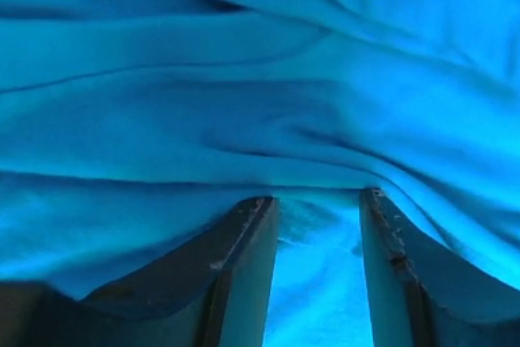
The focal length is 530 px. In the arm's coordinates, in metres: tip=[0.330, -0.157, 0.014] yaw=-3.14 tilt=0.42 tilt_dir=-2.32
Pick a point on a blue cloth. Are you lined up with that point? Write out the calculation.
Blue cloth: at (170, 10)
Spot straight below the gripper: (314, 197)
Error right in the picture ≈ -0.032 m
Error up in the picture ≈ 0.056 m
Picture right, in the arm's axes = (cos(yaw), sin(yaw)) = (cos(-3.14), sin(-3.14)) = (-1.000, -0.002)
Picture up, in the arm's axes = (-sin(yaw), cos(yaw)) = (0.002, -1.000)
Move = error right × picture right + error up × picture up = -0.032 × (-1.000, -0.002) + 0.056 × (0.002, -1.000) = (0.032, -0.056) m
Target = tip + move = (0.330, -0.157) + (0.032, -0.056) = (0.362, -0.213) m
Distance to move = √(0.032² + (-0.056)²) = 0.064 m
Lined up (within 0.02 m)? 0.064 ≥ 0.02, so no
